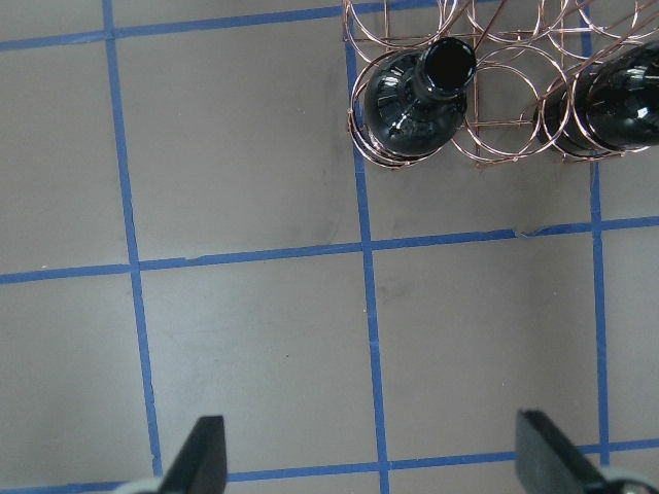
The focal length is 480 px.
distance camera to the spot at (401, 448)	51.1 cm
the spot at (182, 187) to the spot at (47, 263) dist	16.6 cm
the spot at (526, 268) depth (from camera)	49.3 cm
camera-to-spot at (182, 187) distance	49.2 cm
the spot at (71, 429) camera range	51.5 cm
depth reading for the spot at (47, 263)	50.0 cm
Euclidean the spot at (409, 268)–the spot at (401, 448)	19.5 cm
